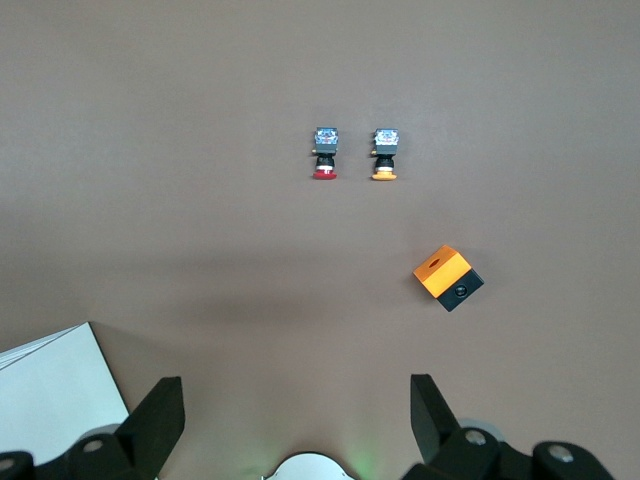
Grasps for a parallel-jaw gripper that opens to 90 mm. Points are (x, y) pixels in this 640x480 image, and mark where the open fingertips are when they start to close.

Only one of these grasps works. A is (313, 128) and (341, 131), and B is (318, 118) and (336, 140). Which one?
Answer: A

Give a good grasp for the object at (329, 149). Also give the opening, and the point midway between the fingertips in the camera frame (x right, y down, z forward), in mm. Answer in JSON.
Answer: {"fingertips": [[310, 153], [342, 154]], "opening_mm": 53, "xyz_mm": [7, -142, 629]}

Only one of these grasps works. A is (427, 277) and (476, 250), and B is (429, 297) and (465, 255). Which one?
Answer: B

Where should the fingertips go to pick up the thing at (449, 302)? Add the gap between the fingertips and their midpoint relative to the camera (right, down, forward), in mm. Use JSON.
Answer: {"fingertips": [[426, 296], [470, 259]], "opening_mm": 90, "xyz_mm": [200, 59, 616]}

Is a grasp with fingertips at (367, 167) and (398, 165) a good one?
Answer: Yes

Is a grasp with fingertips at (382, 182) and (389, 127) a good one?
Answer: Yes

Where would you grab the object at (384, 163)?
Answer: [[367, 154], [400, 155]]

